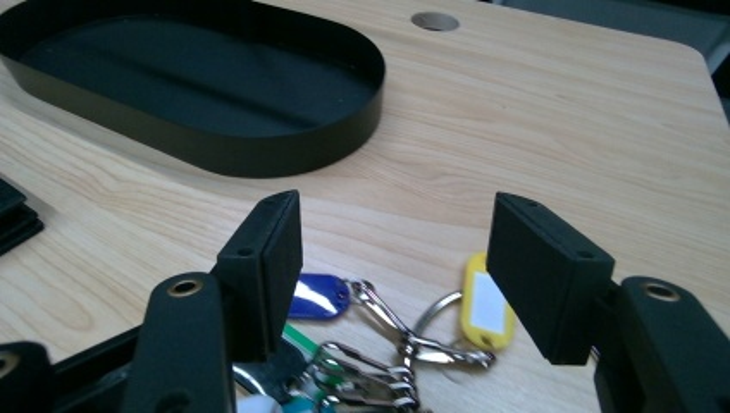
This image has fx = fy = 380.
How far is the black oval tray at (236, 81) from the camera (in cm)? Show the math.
Physical size ≈ 23.7 cm
Edge pixels: (24, 88), (381, 88)
Size in pixels = 381 - 24 = 357 px
Distance = focal length * physical size / size in pixels = 380 * 23.7 / 357 = 25.2 cm
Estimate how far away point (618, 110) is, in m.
0.285
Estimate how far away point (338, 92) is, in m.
0.275
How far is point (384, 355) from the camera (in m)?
0.149
